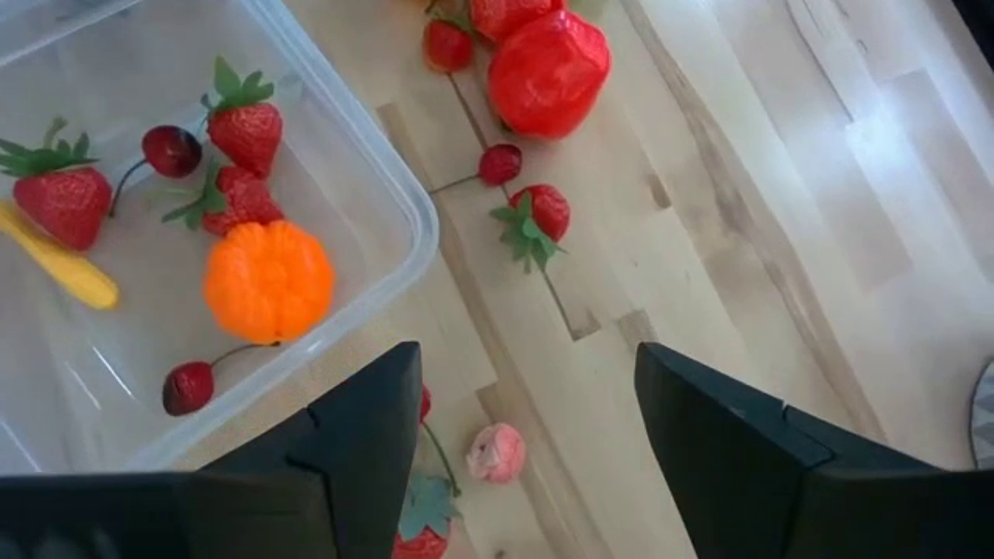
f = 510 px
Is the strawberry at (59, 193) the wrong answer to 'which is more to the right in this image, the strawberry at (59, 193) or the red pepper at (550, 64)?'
Yes

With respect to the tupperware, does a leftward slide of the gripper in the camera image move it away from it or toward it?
Toward it

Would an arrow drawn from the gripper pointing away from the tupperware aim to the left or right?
Right

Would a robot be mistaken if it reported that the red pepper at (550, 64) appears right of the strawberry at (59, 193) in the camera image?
No

